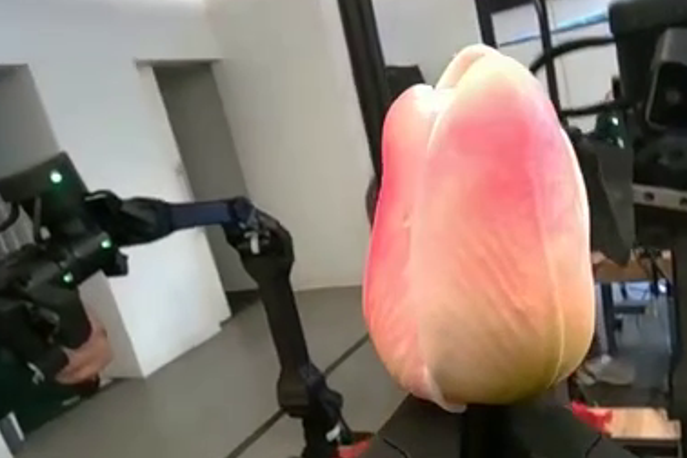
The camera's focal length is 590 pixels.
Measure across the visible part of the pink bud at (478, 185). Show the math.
Real size: about 5.1 cm
Opposite edges: (478, 46), (478, 402)
Size in pixels = 402 - 46 = 356 px
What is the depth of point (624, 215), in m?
0.311
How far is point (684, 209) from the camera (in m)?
0.338
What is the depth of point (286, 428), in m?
3.076
